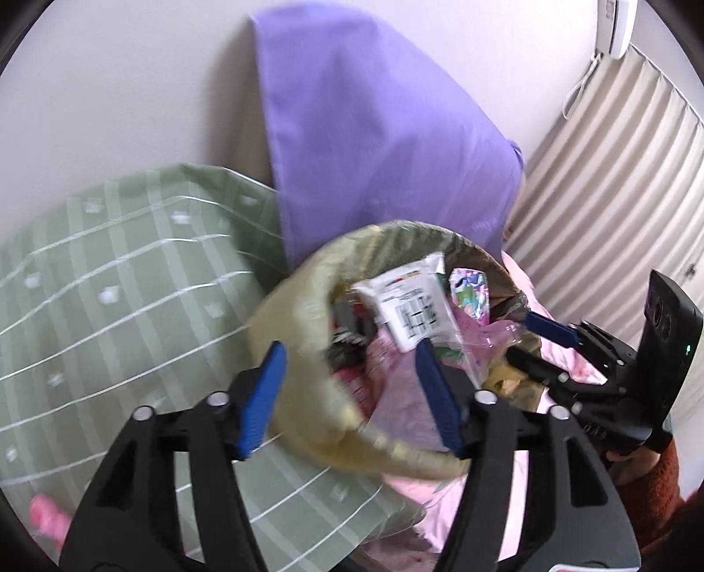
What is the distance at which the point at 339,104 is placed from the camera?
8.32 inches

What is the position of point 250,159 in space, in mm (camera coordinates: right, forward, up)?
(-99, 241, 126)

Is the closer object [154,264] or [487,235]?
[154,264]

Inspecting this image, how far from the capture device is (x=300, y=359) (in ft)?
0.485

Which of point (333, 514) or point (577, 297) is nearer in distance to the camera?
point (333, 514)

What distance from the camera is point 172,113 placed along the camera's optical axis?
0.182 meters

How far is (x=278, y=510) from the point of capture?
15.0 centimetres

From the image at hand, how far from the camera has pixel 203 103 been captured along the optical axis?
19.7cm

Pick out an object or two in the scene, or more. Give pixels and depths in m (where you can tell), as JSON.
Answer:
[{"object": "pale pink packet", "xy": [400, 396], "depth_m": 0.169}, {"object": "white barcode packet", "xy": [413, 303], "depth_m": 0.213}, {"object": "green checked pillow", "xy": [110, 286]}, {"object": "colourful cartoon wrapper", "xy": [473, 290], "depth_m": 0.226}, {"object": "yellow-green bag", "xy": [299, 303], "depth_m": 0.162}, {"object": "purple pillow", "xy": [374, 132], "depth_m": 0.226}]

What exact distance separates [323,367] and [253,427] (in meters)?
0.078

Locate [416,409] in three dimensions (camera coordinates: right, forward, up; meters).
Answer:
(0.045, 0.162, -0.083)

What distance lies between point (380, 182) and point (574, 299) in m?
2.050

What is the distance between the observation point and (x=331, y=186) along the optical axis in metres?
0.243

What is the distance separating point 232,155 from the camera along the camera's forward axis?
0.255m

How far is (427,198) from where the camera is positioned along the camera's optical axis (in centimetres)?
31.7

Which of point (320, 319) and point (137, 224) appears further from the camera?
point (137, 224)

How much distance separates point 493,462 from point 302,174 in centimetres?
24.9

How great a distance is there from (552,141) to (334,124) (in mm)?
1912
